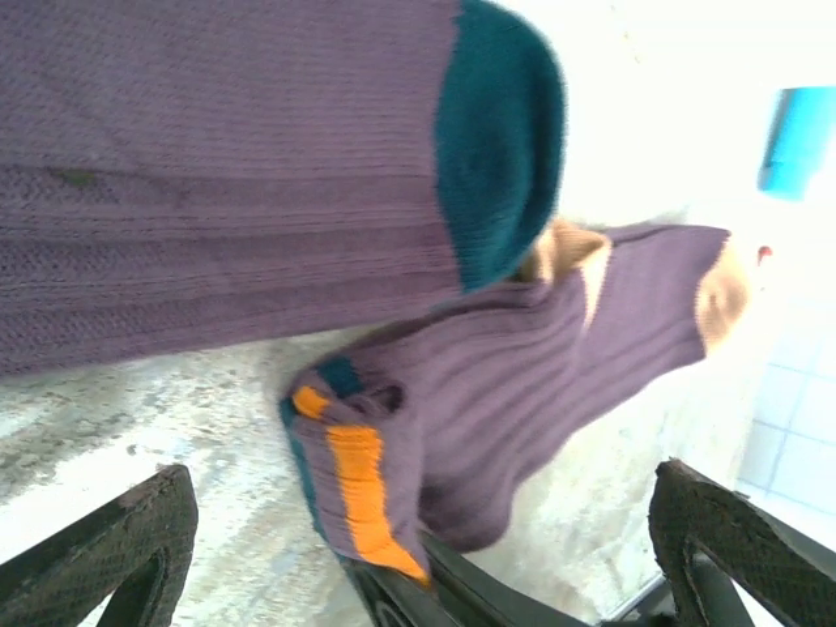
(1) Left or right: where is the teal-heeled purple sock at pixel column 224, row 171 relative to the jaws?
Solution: left
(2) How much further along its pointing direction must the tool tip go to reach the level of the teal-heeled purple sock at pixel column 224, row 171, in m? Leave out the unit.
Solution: 0.032
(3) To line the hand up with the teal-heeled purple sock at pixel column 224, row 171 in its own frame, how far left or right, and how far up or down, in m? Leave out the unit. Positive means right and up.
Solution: (-0.039, 0.052)
